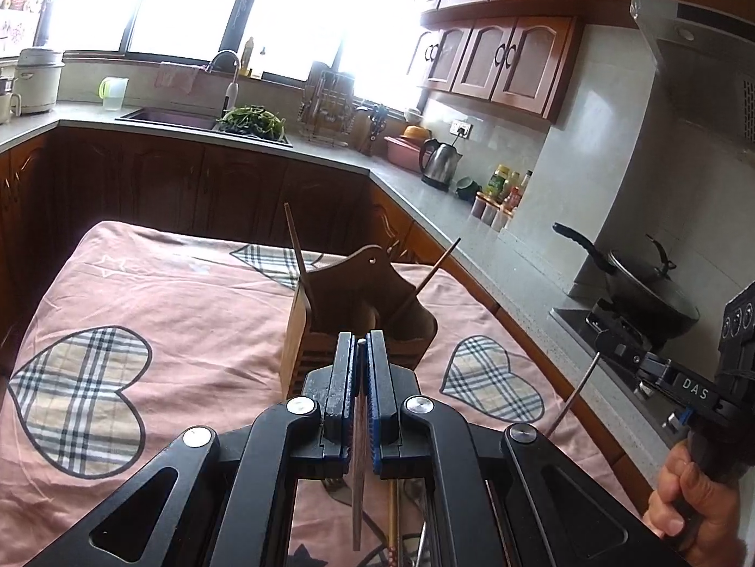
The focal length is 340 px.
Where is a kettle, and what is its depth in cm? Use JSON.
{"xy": [443, 159], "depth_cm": 156.3}
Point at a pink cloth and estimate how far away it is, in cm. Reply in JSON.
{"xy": [210, 316], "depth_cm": 43.0}
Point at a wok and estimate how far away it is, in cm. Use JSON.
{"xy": [643, 292], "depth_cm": 53.3}
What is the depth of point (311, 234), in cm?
153.8
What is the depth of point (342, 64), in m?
1.869
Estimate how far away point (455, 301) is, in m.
0.701
